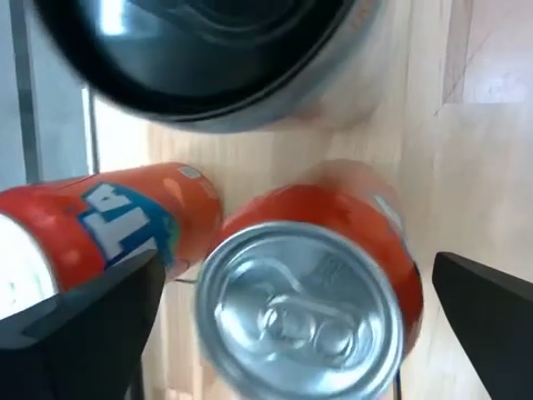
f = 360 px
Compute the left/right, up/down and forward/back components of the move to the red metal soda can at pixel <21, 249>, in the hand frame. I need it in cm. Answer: left by 8.8 cm / up by 0.3 cm / forward by 0.5 cm
